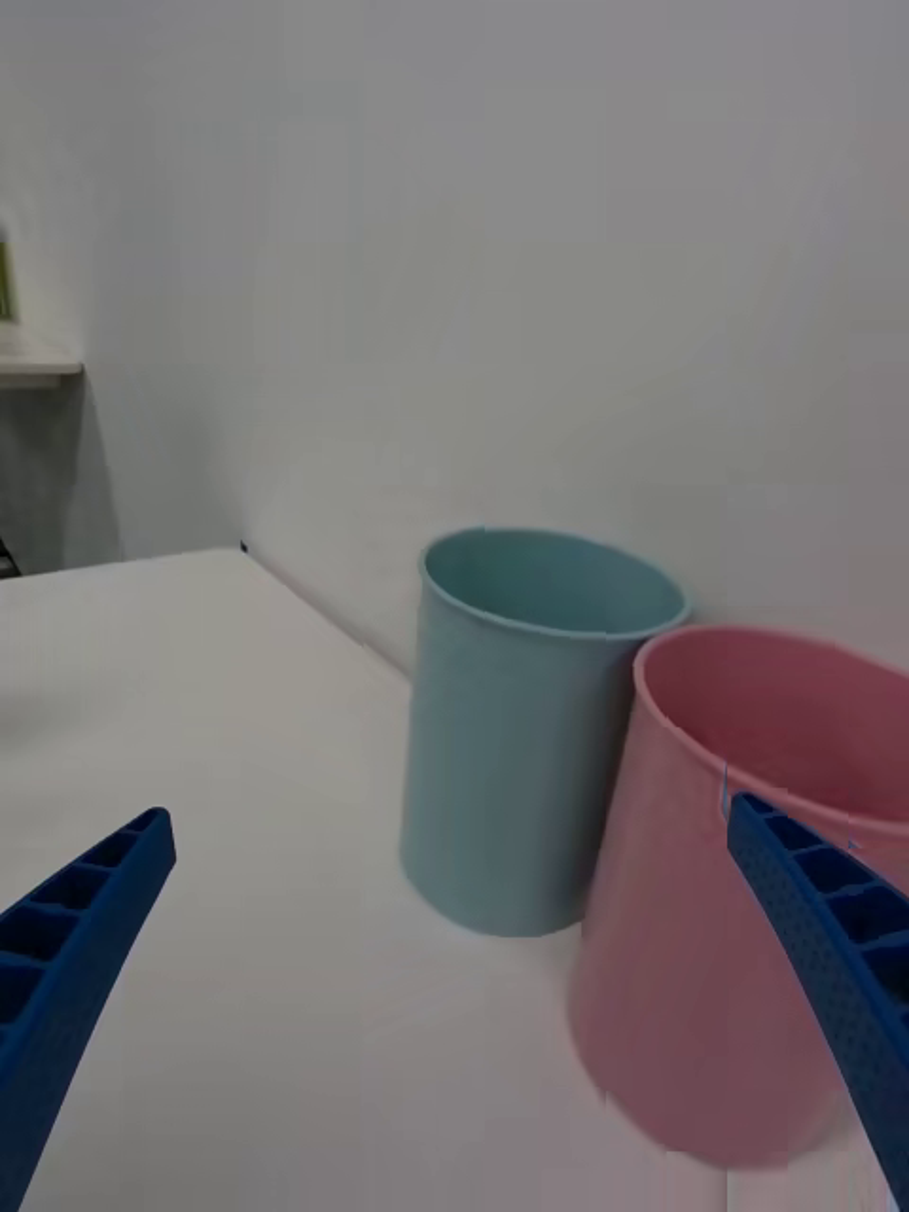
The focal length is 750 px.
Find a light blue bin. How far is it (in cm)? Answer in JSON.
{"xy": [521, 760], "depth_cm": 41.5}
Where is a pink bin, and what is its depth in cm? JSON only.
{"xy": [739, 911], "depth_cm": 30.4}
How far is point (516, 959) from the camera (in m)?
0.46
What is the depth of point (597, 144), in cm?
47.3
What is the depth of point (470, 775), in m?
0.43
